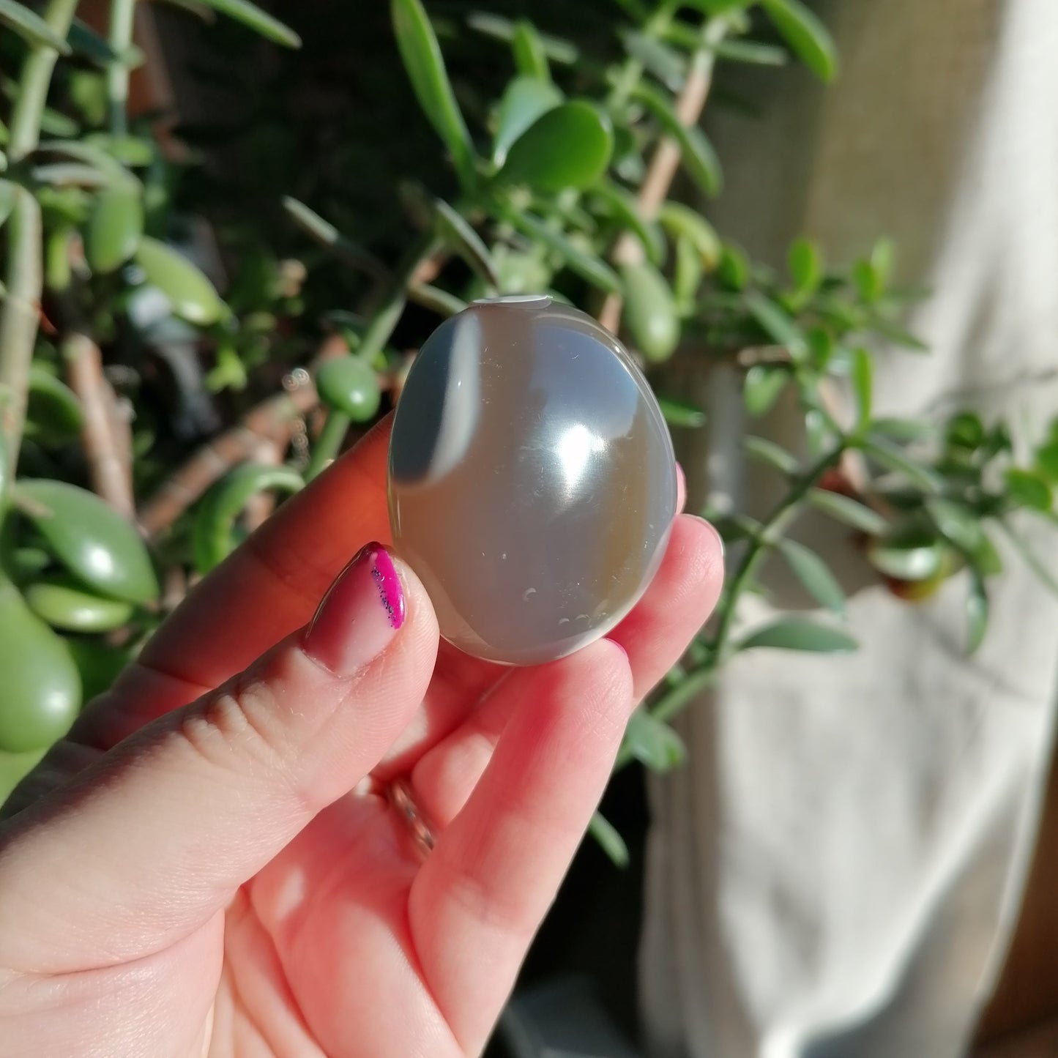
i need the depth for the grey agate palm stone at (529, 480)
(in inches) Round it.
7 inches
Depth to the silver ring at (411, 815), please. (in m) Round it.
0.22 metres
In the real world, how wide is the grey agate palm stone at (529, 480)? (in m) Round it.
0.04 metres
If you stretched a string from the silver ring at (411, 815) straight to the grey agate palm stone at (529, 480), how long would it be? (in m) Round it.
0.08 metres
